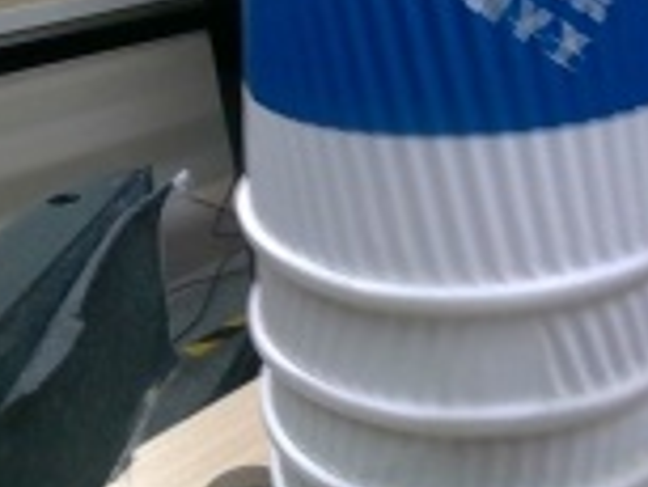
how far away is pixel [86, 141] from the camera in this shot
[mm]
1817

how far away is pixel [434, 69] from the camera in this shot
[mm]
110

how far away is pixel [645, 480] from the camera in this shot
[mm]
134

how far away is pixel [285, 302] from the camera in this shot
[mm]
128

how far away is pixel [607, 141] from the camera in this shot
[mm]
115

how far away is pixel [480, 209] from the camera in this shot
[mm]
115

